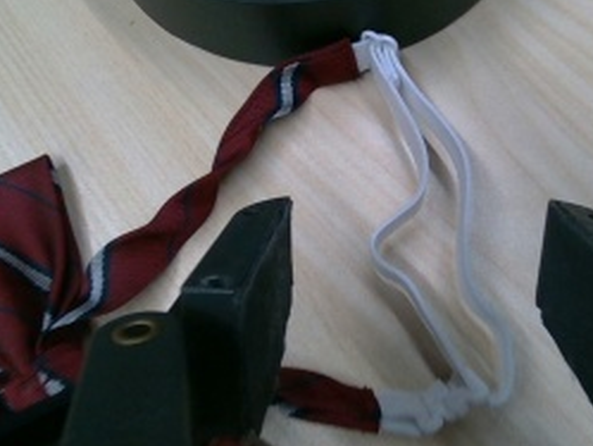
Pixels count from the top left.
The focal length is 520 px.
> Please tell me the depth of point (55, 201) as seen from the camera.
Around 0.152 m.
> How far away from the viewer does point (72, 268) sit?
Around 0.147 m.
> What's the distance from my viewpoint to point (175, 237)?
Around 0.143 m.
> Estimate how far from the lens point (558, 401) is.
Around 0.120 m.
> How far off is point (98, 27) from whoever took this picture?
Around 0.175 m.
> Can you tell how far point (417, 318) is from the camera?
Around 0.131 m.
